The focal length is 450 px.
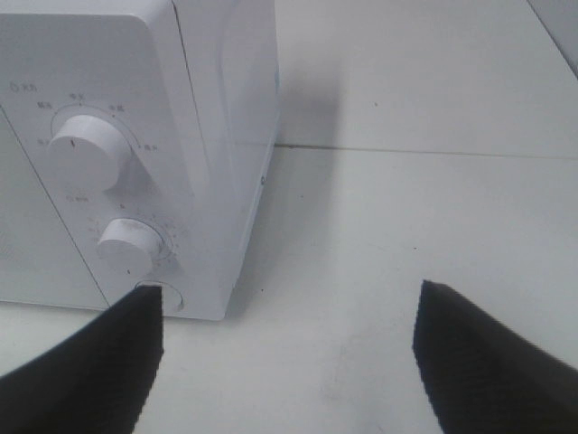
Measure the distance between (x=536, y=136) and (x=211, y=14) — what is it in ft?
1.40

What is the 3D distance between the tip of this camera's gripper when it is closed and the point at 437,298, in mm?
38

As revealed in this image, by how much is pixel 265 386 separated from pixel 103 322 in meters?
0.26

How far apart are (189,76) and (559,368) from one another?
8.48 inches

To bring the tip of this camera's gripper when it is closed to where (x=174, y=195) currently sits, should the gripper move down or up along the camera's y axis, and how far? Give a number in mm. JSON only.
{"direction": "up", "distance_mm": 34}

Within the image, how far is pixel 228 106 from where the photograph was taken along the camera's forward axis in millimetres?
324

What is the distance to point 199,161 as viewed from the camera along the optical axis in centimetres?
26.7

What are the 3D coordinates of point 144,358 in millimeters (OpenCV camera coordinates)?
(-33, 37, 105)

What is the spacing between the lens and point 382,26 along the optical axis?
769 mm

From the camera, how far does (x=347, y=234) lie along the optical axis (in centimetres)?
43.4

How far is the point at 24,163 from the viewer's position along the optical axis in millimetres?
263

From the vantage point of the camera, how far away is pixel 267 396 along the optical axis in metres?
0.32

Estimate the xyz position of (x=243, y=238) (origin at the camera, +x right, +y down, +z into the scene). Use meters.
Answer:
(-0.039, 0.033, 0.391)

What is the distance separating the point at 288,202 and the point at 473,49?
1.419ft

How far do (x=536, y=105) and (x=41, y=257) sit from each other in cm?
57.6

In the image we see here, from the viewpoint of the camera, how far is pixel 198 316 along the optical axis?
35.0 centimetres

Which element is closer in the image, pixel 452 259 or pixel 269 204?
pixel 452 259

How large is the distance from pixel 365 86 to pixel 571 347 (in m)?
0.41

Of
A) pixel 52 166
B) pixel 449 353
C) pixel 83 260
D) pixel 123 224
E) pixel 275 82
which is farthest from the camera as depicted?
pixel 275 82

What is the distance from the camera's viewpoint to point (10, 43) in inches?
8.31

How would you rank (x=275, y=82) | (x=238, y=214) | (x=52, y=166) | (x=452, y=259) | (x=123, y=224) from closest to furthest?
(x=52, y=166)
(x=123, y=224)
(x=238, y=214)
(x=452, y=259)
(x=275, y=82)

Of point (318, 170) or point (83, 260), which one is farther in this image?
point (318, 170)

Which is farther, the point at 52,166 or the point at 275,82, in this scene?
the point at 275,82

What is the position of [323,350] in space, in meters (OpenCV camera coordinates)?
(0.027, 0.116, 0.347)

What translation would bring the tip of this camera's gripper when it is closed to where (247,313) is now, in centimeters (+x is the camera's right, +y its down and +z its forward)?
(-3.4, 6.3, 25.4)

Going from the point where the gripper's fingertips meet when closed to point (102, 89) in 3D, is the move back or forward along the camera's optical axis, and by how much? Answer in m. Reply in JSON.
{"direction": "forward", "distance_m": 0.101}

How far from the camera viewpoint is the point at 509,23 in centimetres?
75.9
